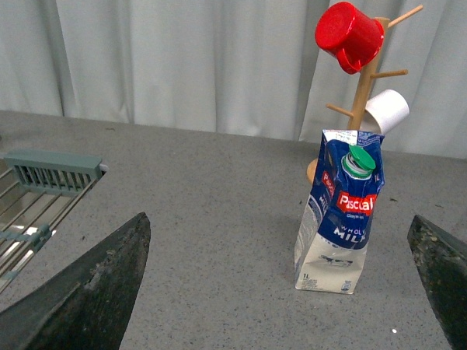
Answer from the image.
**distance left right from fingers to the red mug at (347,34)?
A. right: 11.9 centimetres B. left: 11.9 centimetres**
A. right: 11.9 centimetres

**Project the fingertip-to-red mug at (347,34) vector onto the approach axis: how long is it?
A. 56.3 centimetres B. 89.7 centimetres C. 22.2 centimetres D. 35.3 centimetres**
D. 35.3 centimetres

